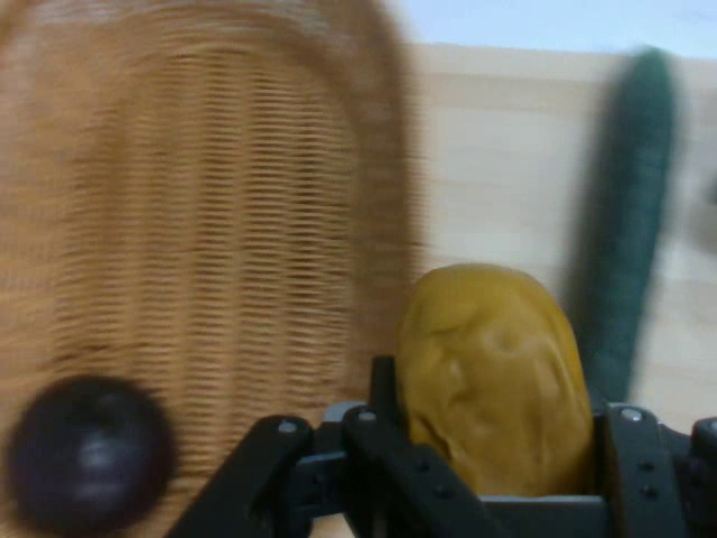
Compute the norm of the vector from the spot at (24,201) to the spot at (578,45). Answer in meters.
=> 0.342
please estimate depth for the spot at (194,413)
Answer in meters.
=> 0.363
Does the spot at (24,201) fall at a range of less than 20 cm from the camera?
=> no
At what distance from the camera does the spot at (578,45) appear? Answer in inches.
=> 16.3
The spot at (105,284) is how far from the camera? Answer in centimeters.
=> 38.5
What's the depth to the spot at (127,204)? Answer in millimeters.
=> 397
